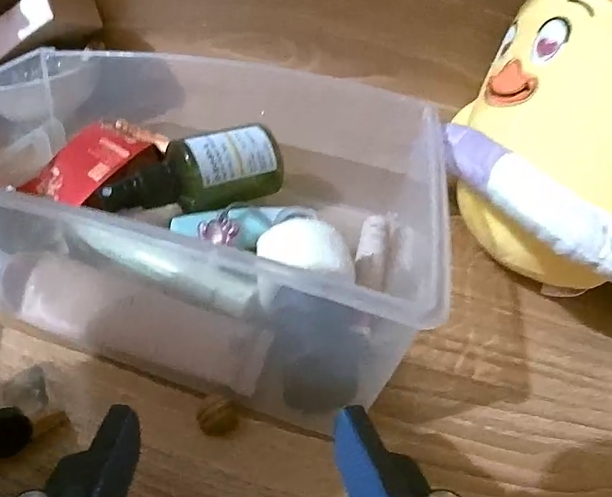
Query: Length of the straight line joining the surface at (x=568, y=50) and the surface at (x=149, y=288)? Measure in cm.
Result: approx. 21 centimeters
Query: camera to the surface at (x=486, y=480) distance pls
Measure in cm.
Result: approx. 14 centimeters
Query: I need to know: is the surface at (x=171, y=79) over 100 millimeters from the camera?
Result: yes
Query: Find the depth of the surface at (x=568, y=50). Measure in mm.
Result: approx. 167 millimeters
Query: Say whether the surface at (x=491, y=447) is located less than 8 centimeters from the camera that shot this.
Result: no
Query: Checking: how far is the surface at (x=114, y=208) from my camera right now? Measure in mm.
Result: approx. 201 millimeters
